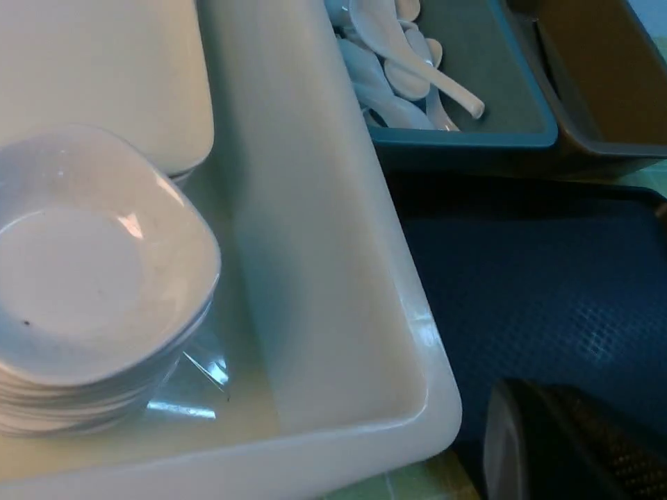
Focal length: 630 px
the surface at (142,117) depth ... 15.6 inches
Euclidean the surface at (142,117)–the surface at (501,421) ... 13.6 inches
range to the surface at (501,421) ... 4.2 inches
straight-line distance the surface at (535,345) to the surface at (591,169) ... 7.5 inches
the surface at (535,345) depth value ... 20.7 inches
